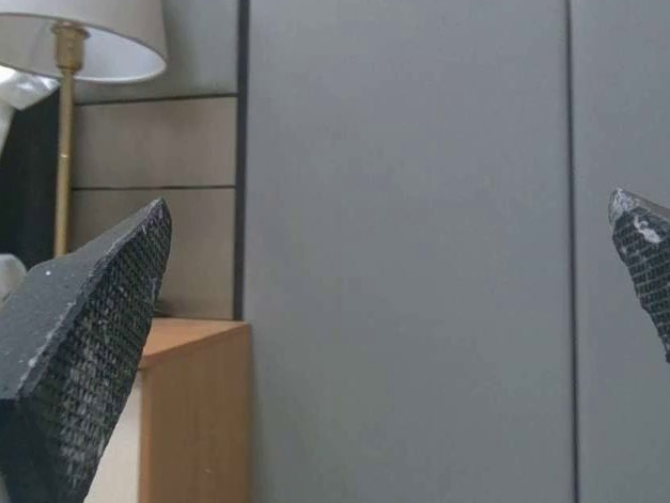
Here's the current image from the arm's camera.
How far back from the lens is point 421,134, in cm? Round it. Format: JSON
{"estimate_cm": 82}

How far back from the lens is point 465,192, in cm? Round it. Format: JSON
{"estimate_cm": 80}

How far back from the lens is point 224,228, in cm? Round it. Format: JSON
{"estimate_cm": 90}

